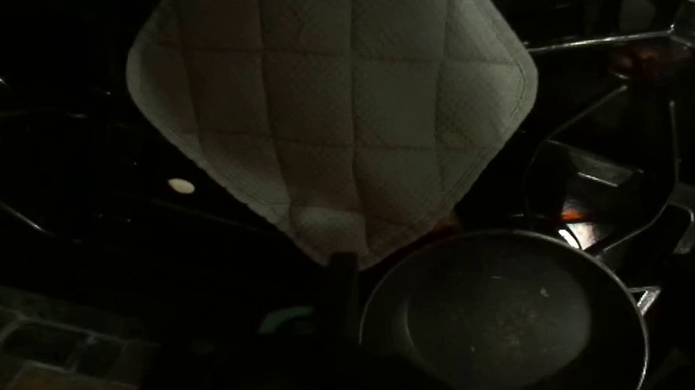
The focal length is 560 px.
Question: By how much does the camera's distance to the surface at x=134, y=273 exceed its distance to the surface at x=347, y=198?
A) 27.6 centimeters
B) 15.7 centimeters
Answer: B)

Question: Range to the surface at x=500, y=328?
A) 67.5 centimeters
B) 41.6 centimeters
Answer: B)

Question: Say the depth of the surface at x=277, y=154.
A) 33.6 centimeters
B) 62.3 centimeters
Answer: A)

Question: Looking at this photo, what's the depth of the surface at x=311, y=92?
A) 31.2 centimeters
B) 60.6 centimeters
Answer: A)

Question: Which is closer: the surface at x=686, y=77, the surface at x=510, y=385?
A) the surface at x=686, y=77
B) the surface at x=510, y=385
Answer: A)

